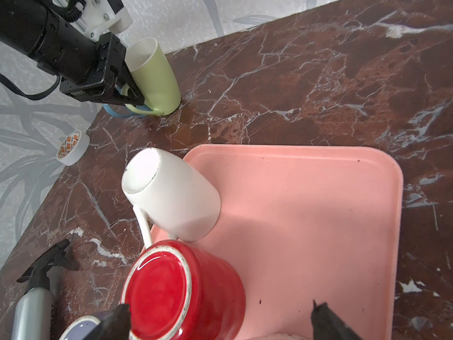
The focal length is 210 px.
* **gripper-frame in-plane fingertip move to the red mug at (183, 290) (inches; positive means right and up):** [-1.0, -1.8]
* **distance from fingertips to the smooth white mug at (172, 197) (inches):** 5.5
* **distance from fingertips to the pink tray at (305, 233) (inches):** 6.1
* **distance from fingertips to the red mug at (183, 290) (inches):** 2.8
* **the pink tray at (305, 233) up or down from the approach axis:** down
